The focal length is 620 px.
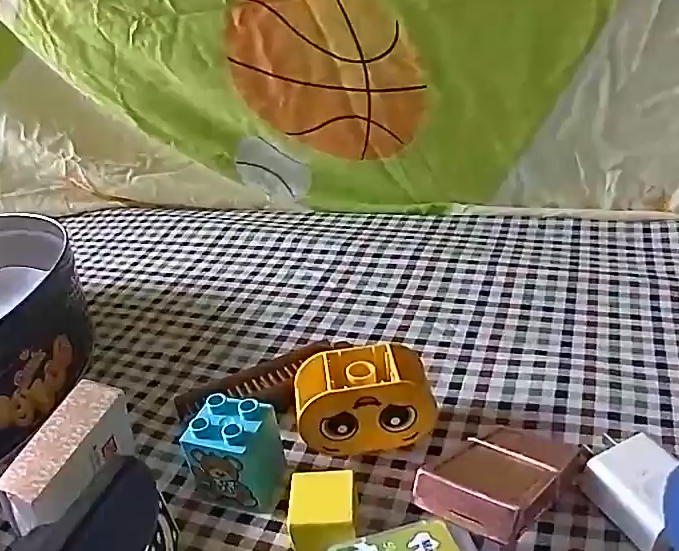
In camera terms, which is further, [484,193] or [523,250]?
[484,193]

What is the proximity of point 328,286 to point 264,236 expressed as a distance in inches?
3.91

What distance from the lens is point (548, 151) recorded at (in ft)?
1.464

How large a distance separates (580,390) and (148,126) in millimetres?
425

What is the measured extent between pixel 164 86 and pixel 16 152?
20.6 centimetres

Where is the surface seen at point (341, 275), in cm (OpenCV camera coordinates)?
(0.1, 0.0, 43.3)

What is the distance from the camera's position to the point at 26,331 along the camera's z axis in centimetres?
30.2

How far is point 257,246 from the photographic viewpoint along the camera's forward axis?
484mm

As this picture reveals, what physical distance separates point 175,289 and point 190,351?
8.4 cm

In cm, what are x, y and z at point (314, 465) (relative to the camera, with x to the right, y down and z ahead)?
(-1.3, 8.8, 27.6)

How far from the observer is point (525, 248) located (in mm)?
438

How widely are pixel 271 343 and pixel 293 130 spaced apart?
197 millimetres

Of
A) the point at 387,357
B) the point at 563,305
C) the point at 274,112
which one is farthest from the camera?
the point at 274,112

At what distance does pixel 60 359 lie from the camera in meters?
0.329

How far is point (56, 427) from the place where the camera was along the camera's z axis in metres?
0.251

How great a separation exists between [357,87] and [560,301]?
0.715ft

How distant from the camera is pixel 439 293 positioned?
1.304ft

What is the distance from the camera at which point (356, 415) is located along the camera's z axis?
26.4 cm

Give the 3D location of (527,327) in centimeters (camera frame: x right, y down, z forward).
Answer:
(11.1, 3.1, 35.3)

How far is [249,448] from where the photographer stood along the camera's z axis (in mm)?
239

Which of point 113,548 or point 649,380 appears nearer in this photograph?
point 113,548

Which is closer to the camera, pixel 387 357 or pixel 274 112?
pixel 387 357

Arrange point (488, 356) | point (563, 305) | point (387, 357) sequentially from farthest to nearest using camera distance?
point (563, 305), point (488, 356), point (387, 357)
